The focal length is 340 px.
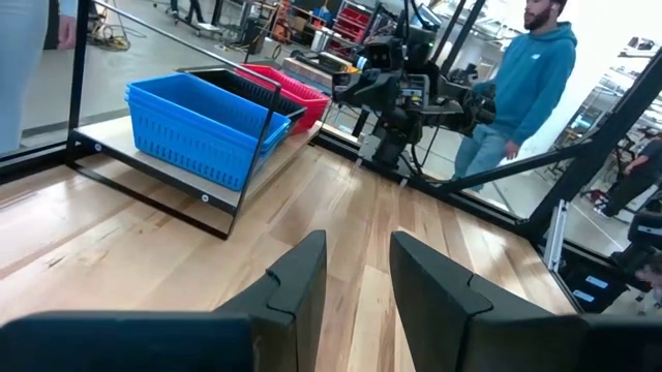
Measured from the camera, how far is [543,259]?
2.259 ft

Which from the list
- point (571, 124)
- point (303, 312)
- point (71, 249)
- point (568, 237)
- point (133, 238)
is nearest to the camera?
point (303, 312)

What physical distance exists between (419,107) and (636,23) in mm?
3636

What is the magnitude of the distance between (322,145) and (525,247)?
19.50 inches

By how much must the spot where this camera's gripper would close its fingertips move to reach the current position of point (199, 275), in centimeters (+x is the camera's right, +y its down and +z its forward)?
(-13.7, 6.3, 20.7)

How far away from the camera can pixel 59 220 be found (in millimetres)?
308

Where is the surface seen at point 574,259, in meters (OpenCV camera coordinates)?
(0.545, 0.160, 0.749)

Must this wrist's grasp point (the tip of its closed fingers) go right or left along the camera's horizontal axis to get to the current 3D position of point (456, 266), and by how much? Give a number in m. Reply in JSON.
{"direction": "right", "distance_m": 0.019}

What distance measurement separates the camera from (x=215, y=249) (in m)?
0.354

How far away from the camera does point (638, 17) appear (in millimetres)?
2876

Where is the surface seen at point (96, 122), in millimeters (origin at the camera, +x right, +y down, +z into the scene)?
(-279, -79, 391)

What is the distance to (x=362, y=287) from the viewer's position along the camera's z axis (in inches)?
15.50

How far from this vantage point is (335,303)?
13.97 inches

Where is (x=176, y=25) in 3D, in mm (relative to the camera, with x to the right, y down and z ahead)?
(-1555, -1624, 3287)

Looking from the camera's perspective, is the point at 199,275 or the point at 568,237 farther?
the point at 568,237

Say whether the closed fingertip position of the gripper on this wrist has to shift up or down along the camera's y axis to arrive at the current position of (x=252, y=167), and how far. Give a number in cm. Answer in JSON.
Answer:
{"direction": "up", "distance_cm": 4.1}

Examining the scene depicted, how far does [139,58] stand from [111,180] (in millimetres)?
2936

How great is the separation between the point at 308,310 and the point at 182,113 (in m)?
0.333

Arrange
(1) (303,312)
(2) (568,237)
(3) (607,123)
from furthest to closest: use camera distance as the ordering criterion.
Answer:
1. (2) (568,237)
2. (3) (607,123)
3. (1) (303,312)

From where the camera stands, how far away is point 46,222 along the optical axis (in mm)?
301

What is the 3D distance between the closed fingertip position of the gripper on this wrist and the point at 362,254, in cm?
35.2

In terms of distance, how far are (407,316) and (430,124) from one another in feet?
1.781

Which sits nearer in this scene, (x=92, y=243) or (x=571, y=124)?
(x=92, y=243)

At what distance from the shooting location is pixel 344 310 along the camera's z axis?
351 mm

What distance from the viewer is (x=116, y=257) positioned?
0.298m

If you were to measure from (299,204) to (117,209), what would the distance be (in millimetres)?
234

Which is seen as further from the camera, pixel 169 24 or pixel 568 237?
pixel 169 24
